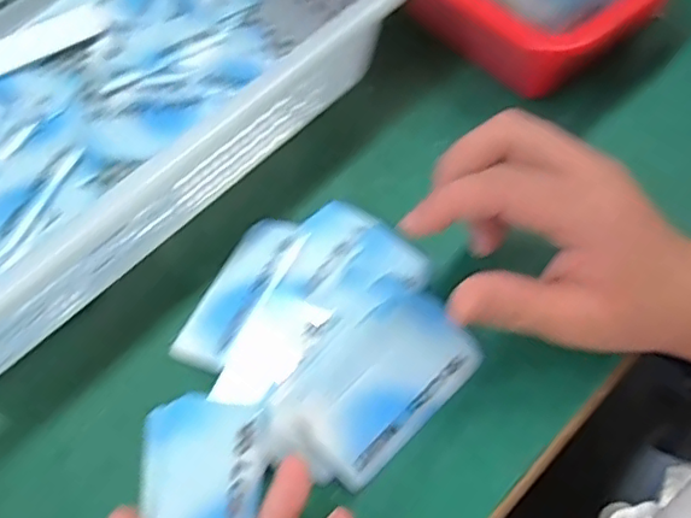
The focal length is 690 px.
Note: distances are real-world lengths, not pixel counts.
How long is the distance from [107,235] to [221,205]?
0.206ft

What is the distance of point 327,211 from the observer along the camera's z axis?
0.358 meters

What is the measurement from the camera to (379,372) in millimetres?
306

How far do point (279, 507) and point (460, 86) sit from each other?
26.7 cm

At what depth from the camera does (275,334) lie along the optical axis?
31.8cm

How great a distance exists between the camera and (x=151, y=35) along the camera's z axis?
432 millimetres

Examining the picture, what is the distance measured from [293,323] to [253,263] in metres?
0.047

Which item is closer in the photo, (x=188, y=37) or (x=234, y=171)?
(x=234, y=171)

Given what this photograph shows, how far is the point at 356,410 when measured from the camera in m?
0.299

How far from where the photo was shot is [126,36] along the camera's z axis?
1.418 ft

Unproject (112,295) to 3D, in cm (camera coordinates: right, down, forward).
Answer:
(-11.4, 1.8, 33.9)

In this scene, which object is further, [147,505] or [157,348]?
[157,348]

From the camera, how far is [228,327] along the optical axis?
0.330 m

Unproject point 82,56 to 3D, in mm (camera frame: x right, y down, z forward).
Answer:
(-164, -127, 432)

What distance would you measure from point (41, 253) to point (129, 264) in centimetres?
4.2

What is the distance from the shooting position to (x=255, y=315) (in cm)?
32.7

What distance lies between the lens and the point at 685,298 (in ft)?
0.929

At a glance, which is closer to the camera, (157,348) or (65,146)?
(157,348)

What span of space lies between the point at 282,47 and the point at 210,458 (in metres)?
0.275

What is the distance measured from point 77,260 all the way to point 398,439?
0.168 m

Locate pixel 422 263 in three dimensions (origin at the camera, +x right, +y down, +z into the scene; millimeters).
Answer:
(37, 2, 336)

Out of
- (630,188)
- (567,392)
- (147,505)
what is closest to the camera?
(147,505)

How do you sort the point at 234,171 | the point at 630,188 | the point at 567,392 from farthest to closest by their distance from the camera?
1. the point at 234,171
2. the point at 567,392
3. the point at 630,188
